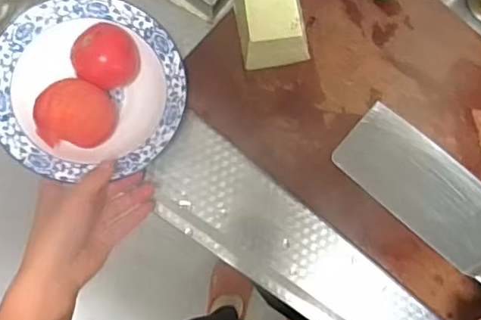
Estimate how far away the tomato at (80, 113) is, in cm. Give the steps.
Endpoints: (32, 114), (118, 114)
True size ~ 8.1 cm
Apparent size = 118 - 32 = 86 px
Focal length ~ 540 px
Distance = focal length * true size / apparent size = 540 * 8.1 / 86 = 50.9 cm
